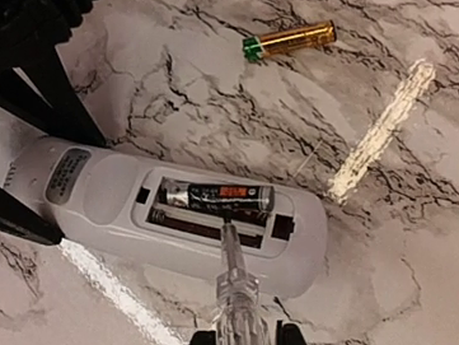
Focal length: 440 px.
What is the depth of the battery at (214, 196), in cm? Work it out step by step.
Real size: about 4.5 cm
Edge pixels: (159, 193), (273, 201)
Apparent size = sqrt((273 - 159)^2 + (201 - 193)^2) = 114 px
Depth = focal length * real size / apparent size = 440 * 4.5 / 114 = 17.4 cm
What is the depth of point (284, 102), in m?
0.197
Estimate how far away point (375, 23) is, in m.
0.197
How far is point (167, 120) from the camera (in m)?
0.206
